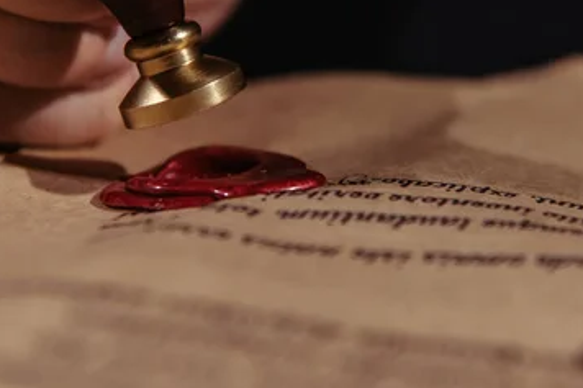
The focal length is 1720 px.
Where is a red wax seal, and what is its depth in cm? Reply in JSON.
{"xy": [210, 179], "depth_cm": 34.6}
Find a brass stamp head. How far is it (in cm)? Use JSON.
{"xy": [176, 77], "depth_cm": 33.5}
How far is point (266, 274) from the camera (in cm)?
29.5
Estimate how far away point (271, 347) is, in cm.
27.9
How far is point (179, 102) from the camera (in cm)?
33.3
